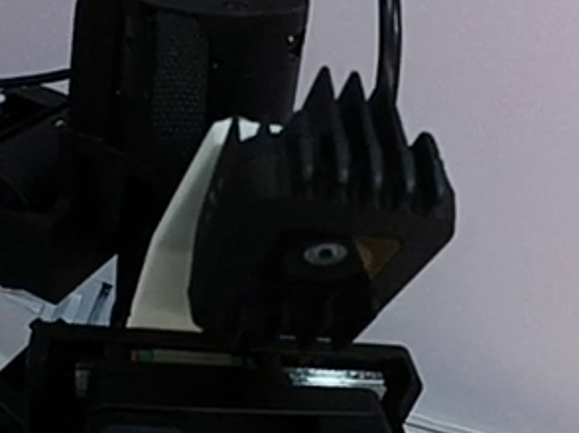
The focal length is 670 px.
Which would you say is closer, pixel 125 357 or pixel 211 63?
pixel 125 357

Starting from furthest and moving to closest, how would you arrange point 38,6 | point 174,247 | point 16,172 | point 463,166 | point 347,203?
point 463,166, point 38,6, point 16,172, point 174,247, point 347,203

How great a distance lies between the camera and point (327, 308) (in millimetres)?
121

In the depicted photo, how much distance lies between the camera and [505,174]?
490 mm

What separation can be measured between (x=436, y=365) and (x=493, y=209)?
0.575 ft

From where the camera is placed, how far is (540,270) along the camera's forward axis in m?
0.54

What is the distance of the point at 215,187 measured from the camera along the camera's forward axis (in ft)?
0.35

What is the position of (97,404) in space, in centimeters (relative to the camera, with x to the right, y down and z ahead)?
(-4.1, 4.0, 13.6)

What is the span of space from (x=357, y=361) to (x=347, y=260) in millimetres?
69

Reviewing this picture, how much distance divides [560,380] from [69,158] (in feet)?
1.78

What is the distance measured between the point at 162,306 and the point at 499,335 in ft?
1.58

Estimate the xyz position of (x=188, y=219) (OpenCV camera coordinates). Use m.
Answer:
(-0.021, 0.001, 0.138)

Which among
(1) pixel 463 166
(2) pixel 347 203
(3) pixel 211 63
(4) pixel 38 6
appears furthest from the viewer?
(1) pixel 463 166

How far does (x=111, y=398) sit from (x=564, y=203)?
445 millimetres

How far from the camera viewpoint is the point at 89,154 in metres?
0.22

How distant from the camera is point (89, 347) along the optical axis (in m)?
0.15

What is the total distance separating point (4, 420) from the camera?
312 mm

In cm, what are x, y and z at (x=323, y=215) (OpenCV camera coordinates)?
(0.5, 0.0, 9.7)

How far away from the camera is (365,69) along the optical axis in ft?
1.49

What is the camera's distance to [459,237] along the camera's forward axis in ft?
1.72

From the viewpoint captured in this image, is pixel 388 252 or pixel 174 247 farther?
pixel 174 247

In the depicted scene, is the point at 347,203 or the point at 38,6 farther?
the point at 38,6

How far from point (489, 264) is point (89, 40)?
0.42m
